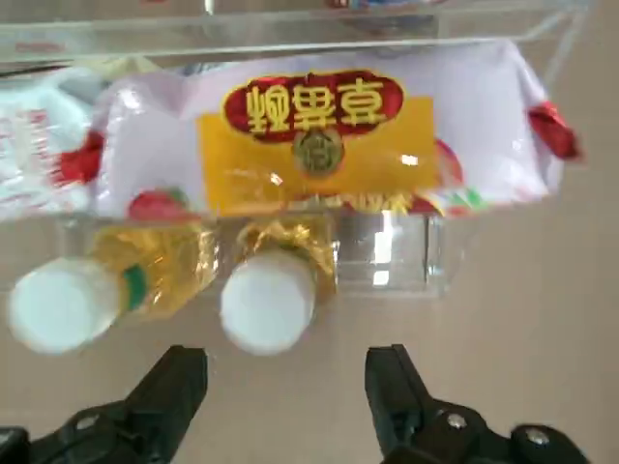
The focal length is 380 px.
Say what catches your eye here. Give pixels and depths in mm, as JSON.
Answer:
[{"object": "juice bottle", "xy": [272, 296], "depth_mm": 154}]

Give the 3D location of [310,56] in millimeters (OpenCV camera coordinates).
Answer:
(-1, -65, 135)

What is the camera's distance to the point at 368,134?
0.127 m

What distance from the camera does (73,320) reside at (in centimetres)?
16.5

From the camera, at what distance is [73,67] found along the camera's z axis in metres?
0.153

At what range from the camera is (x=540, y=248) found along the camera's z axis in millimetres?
300

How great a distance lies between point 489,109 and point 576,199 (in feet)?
0.732

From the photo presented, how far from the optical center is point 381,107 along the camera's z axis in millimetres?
126

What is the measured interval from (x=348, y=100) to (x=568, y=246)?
0.264 meters

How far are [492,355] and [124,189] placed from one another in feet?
1.026

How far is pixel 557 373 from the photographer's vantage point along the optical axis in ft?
1.040

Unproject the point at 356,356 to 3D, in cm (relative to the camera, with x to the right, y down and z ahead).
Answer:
(3.9, 10.6, 32.9)

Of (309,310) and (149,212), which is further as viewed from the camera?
(309,310)

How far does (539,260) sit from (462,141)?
0.747 ft

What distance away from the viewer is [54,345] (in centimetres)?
16.8

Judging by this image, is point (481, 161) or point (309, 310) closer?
point (481, 161)

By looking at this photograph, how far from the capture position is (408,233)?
306mm

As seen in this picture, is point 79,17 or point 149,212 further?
point 79,17
